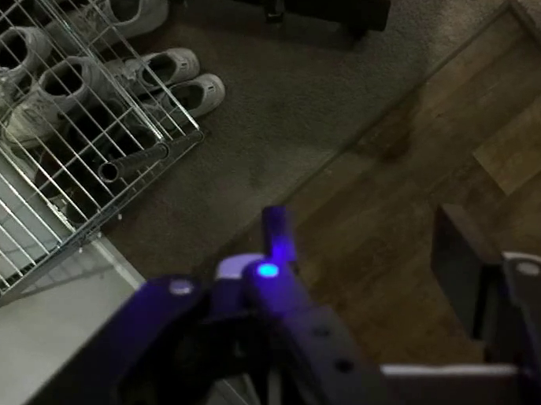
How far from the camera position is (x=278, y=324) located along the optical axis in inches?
3.96

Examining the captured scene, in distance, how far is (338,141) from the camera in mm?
1446

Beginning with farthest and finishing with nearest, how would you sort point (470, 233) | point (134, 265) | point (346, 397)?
point (134, 265) → point (470, 233) → point (346, 397)

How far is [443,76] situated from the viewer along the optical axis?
1408 mm

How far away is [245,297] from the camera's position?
0.123 metres

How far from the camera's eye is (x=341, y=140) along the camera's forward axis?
1.445m

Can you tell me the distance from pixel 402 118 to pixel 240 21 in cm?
46.5

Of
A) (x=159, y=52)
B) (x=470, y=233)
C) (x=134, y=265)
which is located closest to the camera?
(x=470, y=233)

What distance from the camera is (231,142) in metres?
1.461

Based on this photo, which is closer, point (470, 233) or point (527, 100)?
point (470, 233)

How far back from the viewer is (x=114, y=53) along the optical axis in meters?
1.391

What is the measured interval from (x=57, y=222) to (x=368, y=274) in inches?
30.48

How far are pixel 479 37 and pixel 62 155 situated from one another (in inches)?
40.48

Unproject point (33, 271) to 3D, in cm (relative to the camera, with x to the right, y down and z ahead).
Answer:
(-44.2, 12.9, 107.4)

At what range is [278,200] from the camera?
4.843ft

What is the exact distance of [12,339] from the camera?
0.969 meters

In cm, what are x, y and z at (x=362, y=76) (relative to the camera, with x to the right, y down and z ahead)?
(22.6, -31.1, 142.0)

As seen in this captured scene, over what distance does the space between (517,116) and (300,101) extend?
52.9cm

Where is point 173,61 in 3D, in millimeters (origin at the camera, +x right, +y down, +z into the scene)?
(-228, -331, 1349)

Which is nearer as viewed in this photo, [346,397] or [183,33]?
[346,397]

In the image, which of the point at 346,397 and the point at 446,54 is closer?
the point at 346,397

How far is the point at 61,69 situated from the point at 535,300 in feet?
3.876

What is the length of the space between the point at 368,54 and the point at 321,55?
11.5 centimetres
